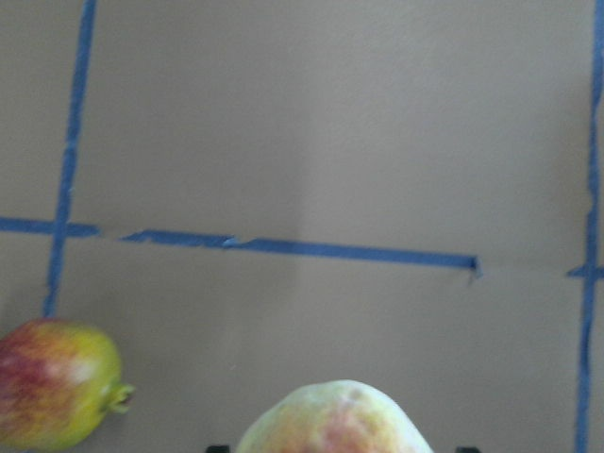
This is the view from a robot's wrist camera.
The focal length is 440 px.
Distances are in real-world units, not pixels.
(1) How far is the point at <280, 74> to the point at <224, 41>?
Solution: 2.0 inches
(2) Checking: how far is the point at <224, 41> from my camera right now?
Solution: 13.1 inches
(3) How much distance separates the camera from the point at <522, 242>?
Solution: 13.1 inches
